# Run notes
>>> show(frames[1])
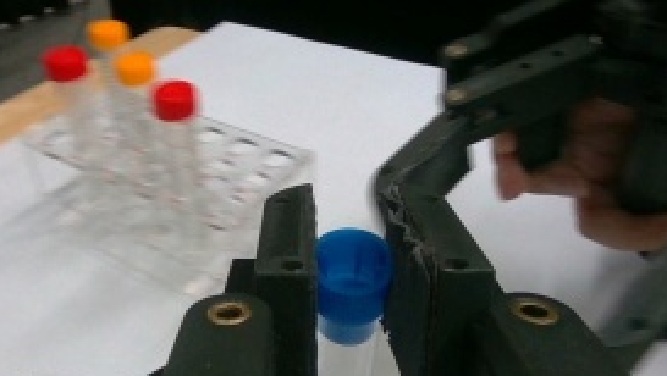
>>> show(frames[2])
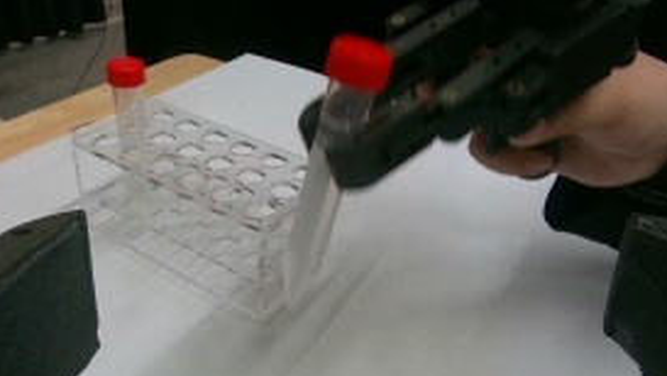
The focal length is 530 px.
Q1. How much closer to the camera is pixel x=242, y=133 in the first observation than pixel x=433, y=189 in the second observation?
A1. 143 millimetres

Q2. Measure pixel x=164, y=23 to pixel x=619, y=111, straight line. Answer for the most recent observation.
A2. approximately 1484 millimetres

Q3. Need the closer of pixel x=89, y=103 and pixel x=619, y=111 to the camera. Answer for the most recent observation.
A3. pixel x=619, y=111

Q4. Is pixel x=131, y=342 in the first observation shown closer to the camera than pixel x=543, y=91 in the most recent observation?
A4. no

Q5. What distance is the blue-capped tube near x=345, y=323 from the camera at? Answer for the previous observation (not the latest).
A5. approximately 89 millimetres

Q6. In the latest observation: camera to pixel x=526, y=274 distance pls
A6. approximately 382 millimetres

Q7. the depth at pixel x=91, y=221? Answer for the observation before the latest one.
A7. approximately 348 millimetres

